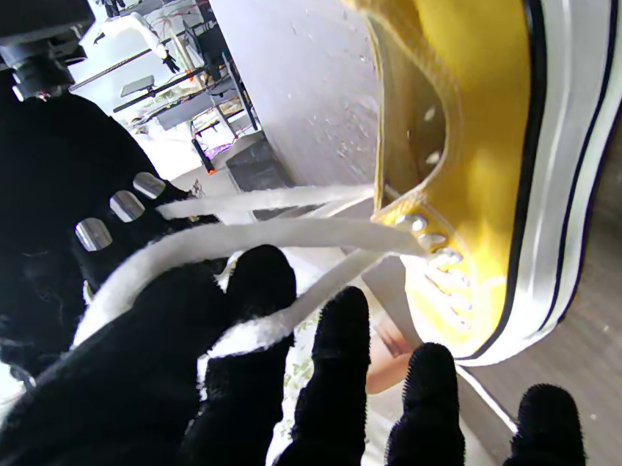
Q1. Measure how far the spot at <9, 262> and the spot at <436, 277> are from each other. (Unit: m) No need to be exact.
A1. 0.17 metres

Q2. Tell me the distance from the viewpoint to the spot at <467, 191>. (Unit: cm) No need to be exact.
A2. 13 centimetres

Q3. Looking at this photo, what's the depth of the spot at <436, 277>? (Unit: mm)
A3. 182 millimetres

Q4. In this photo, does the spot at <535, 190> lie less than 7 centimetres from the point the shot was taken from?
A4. No

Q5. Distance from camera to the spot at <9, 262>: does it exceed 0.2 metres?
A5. No

